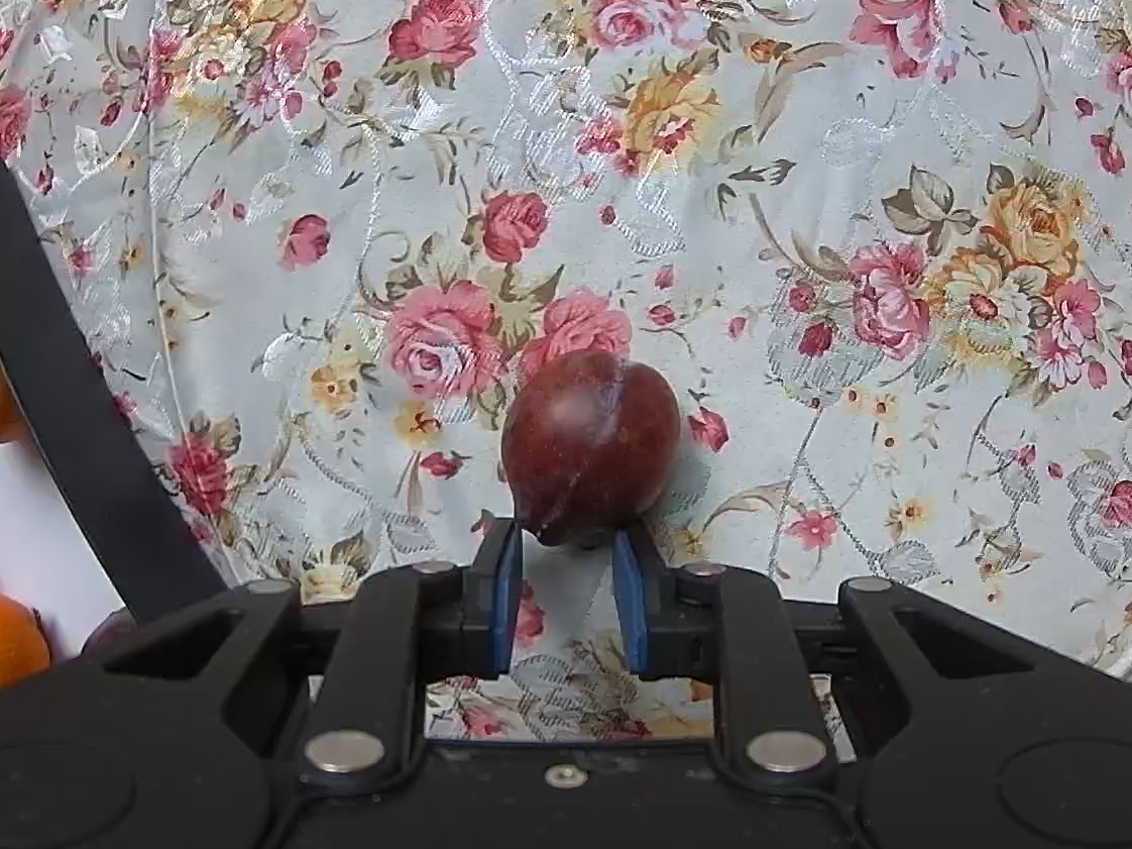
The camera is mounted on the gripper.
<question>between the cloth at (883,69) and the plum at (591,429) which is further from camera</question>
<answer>cloth</answer>
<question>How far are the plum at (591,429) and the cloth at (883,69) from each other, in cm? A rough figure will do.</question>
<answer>11</answer>
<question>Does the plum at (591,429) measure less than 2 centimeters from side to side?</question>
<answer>no</answer>
